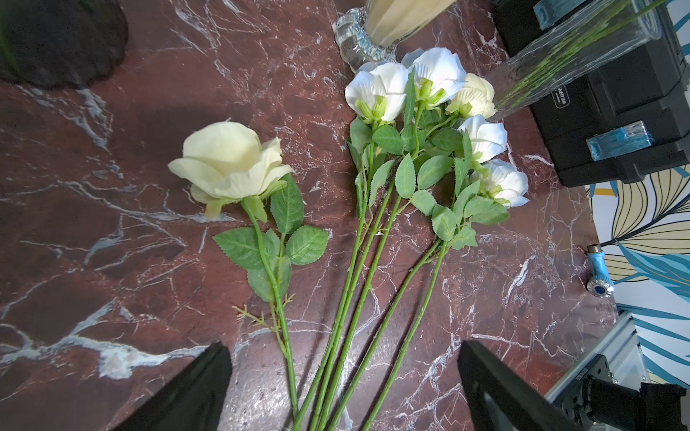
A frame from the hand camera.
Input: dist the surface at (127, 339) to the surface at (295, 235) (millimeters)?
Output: Roughly 143 mm
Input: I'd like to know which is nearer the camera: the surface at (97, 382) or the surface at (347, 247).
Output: The surface at (97, 382)
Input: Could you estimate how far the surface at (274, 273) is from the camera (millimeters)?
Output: Roughly 225 mm
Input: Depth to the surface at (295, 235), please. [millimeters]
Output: Roughly 233 mm
